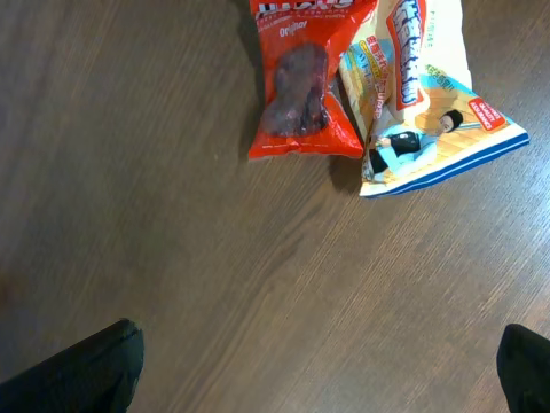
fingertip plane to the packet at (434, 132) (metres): 0.22
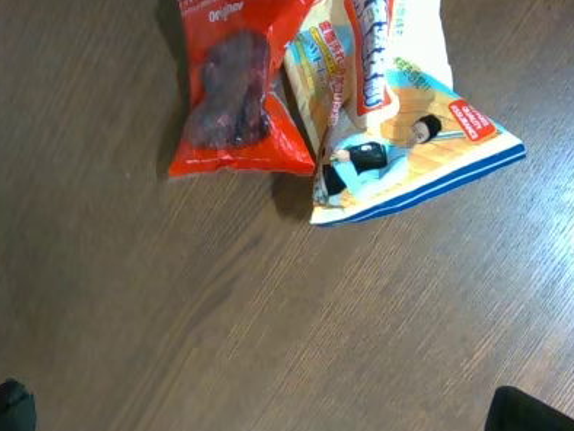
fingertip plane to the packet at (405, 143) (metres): 0.22
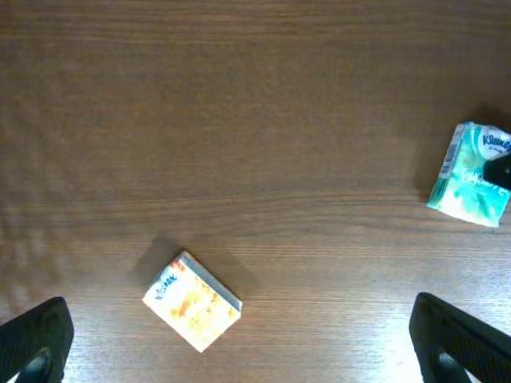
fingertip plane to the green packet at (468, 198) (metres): 0.18
